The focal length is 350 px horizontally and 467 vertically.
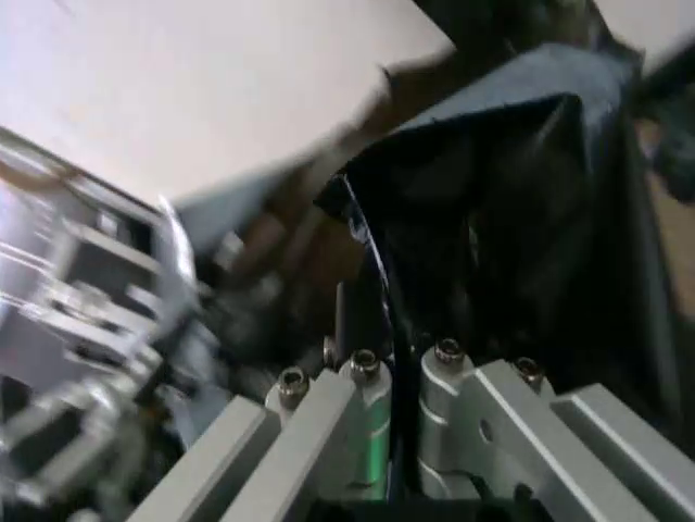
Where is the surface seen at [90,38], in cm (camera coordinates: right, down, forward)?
(-36.8, -24.7, 50.8)

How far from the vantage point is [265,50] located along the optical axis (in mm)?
483

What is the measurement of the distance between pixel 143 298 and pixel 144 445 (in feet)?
3.164

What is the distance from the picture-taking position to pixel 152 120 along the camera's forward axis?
1.973ft

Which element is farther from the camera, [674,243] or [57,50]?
[57,50]

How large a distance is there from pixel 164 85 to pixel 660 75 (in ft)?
2.225

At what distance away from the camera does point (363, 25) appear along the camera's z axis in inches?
17.33

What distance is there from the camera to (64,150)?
692 millimetres

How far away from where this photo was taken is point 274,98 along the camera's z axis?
536 mm

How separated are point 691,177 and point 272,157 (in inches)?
22.61

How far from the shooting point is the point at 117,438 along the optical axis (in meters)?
0.225

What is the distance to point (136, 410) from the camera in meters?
0.235

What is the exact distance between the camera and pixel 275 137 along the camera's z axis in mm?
589

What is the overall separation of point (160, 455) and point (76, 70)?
1.709 feet

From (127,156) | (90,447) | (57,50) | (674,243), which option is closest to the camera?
(90,447)

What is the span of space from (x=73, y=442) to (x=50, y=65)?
21.74 inches

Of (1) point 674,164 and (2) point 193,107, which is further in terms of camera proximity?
(2) point 193,107

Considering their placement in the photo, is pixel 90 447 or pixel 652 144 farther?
pixel 652 144

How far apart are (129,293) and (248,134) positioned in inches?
29.25

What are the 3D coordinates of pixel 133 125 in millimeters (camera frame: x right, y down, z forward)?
(-371, -183, 616)

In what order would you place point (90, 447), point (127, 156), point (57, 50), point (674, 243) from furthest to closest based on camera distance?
1. point (127, 156)
2. point (57, 50)
3. point (674, 243)
4. point (90, 447)

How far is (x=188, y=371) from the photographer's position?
25.8 centimetres

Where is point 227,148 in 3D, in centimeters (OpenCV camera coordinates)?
(-20.6, -15.4, 62.4)
